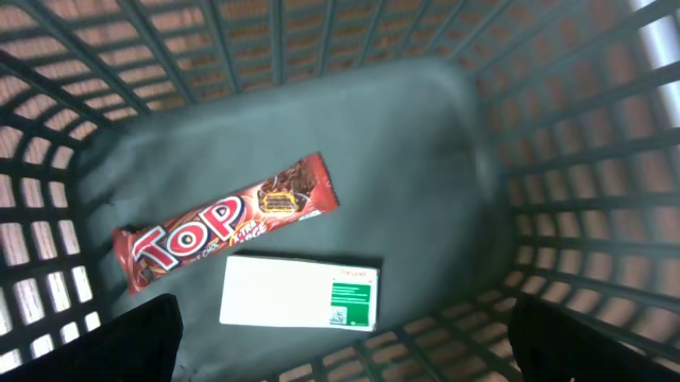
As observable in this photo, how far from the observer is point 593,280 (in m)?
0.251

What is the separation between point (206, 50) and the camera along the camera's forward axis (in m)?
0.221

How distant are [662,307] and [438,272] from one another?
15.2 centimetres

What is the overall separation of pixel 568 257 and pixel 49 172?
0.397 m

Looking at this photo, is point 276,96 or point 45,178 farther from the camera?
point 276,96

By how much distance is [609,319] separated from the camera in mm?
223

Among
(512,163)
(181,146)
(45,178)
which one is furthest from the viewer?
(512,163)

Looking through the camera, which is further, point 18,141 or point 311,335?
point 311,335

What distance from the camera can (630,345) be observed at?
20.2 centimetres

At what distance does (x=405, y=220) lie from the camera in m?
0.318

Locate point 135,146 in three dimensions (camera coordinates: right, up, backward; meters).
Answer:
(-0.173, 0.037, -0.285)

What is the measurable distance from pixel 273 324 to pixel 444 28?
28.0 cm

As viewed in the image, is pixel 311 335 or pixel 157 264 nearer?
pixel 157 264

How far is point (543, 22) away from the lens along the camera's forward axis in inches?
9.60

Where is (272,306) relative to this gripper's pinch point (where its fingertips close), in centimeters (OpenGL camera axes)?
(-5.5, -5.7, -17.7)

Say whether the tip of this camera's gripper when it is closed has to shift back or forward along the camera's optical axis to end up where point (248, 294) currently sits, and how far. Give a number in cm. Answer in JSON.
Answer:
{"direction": "forward", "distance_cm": 17.5}

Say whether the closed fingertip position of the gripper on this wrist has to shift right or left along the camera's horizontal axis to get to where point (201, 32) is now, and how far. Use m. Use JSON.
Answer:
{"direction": "left", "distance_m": 0.083}

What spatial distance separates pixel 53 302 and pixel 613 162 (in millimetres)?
379

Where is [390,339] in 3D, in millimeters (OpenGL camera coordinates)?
(39, -120, -281)

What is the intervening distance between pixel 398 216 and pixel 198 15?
220 millimetres

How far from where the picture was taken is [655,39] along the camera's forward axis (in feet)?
0.623

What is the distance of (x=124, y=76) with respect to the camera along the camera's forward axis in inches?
8.70

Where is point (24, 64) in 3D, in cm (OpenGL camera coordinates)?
(-17.0, 6.8, -18.3)

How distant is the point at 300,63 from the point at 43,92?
0.167 metres

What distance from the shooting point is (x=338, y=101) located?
31.9 centimetres

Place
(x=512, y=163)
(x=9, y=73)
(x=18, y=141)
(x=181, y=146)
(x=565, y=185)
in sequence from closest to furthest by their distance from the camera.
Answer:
1. (x=9, y=73)
2. (x=18, y=141)
3. (x=565, y=185)
4. (x=181, y=146)
5. (x=512, y=163)

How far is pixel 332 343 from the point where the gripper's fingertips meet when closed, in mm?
214
